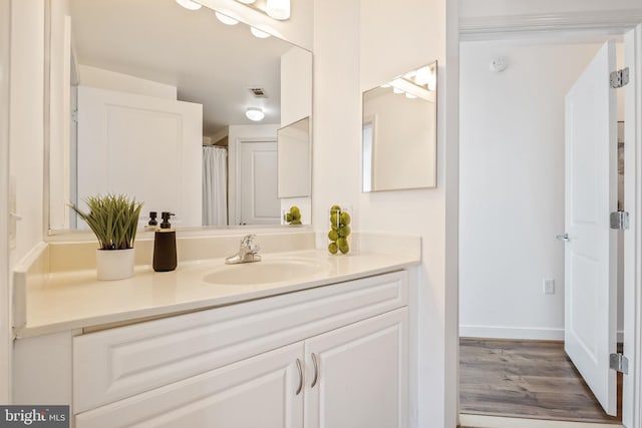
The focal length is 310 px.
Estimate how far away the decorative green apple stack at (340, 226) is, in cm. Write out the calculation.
Endpoints: (338, 205), (335, 254)
Real span ≈ 24.4 cm
Span in pixels = √((338 − 335)² + (254 − 205)²) = 49 px
Distance from the camera = focal length × real span / span in pixels = 310 × 24.4 / 49 = 154.4 cm
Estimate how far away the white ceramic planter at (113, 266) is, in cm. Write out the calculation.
Endpoints: (96, 264), (134, 264)
Real span ≈ 11.4 cm
Span in pixels = 134 − 96 = 38 px
Distance from the camera = focal length × real span / span in pixels = 310 × 11.4 / 38 = 93.0 cm
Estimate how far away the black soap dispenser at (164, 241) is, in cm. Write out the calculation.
Endpoints: (165, 211), (164, 271)
Real span ≈ 21.5 cm
Span in pixels = √((165 − 164)² + (271 − 211)²) = 60 px
Distance from the camera = focal length × real span / span in pixels = 310 × 21.5 / 60 = 111.1 cm
